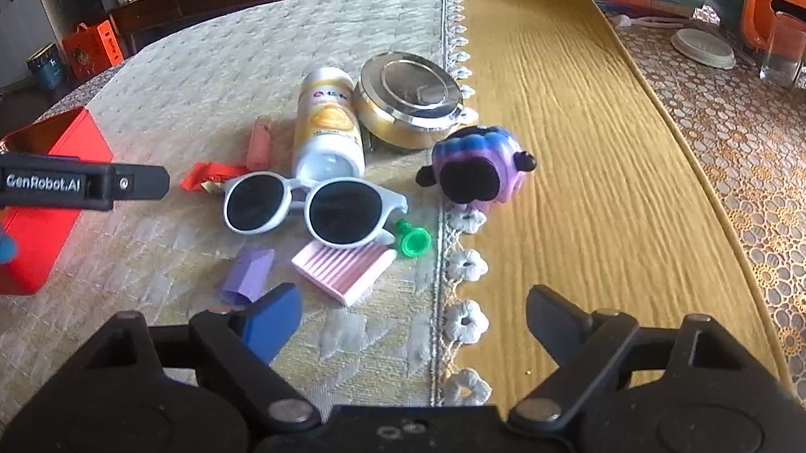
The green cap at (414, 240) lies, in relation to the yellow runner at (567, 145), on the left side of it in the image.
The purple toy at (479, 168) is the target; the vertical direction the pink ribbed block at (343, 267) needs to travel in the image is up.
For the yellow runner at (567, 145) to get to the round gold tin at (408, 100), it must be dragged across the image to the left.
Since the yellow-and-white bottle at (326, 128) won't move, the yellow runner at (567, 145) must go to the left in the image to meet it.
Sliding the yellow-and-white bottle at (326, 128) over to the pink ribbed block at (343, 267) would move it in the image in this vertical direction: down.
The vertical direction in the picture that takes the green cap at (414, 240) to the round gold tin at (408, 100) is up.
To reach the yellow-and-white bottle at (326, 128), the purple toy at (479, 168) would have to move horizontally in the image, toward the left.
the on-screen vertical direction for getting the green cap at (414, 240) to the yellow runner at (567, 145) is up
